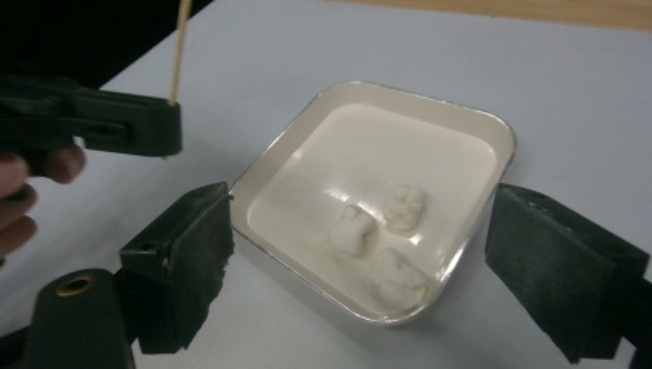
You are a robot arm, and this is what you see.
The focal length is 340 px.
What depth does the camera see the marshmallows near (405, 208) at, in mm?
Close to 198 millimeters.
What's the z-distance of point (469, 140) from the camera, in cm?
Point (469, 140) sits about 22.2 centimeters away.
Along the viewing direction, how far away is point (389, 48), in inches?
Maybe 12.3 inches.
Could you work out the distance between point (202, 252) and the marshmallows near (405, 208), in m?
Around 0.145 meters.
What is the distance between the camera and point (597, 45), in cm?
Close to 24.4 centimeters.
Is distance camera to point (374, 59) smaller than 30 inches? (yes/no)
Yes
